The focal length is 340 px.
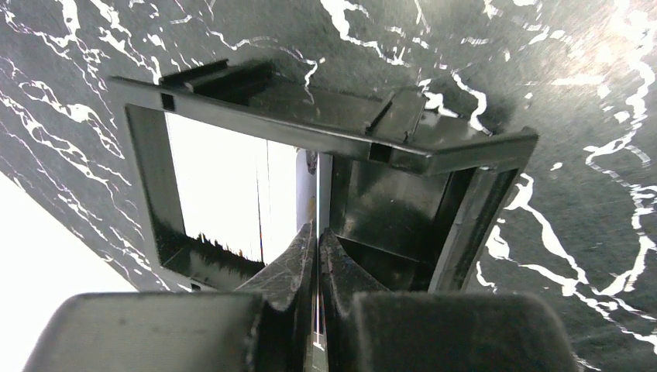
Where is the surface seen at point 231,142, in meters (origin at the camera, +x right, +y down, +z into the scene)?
(-0.042, -0.022, 0.155)

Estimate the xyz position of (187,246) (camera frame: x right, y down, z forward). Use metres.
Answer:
(-0.081, 0.035, 0.201)

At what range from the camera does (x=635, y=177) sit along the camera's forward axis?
0.157 metres

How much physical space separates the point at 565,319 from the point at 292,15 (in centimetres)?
24.3

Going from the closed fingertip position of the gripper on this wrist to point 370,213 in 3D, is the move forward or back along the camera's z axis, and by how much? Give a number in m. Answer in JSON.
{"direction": "forward", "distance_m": 0.068}

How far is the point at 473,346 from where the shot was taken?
1.18 inches

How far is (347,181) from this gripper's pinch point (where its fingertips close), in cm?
6.7

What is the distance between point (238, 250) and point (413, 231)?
0.356 ft

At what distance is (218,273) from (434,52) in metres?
0.166

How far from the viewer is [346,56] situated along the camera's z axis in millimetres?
179

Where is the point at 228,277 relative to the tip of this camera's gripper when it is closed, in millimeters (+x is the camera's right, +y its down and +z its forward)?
(-52, 33, 43)

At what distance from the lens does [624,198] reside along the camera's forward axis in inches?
6.39

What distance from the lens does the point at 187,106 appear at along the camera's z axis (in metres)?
0.129

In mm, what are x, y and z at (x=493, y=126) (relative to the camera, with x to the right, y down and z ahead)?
(86, -32, 168)

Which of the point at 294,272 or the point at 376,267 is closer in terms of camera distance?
the point at 294,272

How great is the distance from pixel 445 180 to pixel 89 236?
0.386 meters

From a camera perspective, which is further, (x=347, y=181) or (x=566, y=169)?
(x=347, y=181)

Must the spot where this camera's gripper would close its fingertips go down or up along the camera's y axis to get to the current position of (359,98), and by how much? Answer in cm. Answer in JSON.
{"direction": "up", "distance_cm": 6.8}

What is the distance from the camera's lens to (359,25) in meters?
0.169

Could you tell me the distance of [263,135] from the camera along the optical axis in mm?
125

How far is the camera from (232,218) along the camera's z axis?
0.182 meters

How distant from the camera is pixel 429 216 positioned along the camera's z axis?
20.4cm

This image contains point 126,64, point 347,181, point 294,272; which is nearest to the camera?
point 294,272

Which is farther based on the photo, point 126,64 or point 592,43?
point 126,64

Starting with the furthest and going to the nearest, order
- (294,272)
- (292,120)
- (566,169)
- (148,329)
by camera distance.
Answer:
(566,169) > (292,120) > (294,272) > (148,329)

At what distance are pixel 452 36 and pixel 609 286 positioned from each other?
0.164 m

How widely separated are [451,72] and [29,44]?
31.8 centimetres
